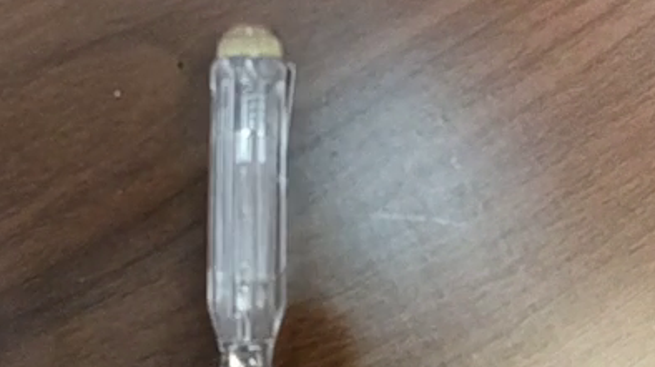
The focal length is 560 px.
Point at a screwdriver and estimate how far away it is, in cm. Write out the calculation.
Location: (250, 72)
Edge pixels: (208, 281), (284, 281)
Size in the image = 284 - 208 = 76 px
Actual size ≈ 1.4 cm
Distance from the camera = focal length * actual size / size in the image = 560 * 1.4 / 76 = 10.3 cm
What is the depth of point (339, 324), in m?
0.102
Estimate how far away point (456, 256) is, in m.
0.102
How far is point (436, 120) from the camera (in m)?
0.109
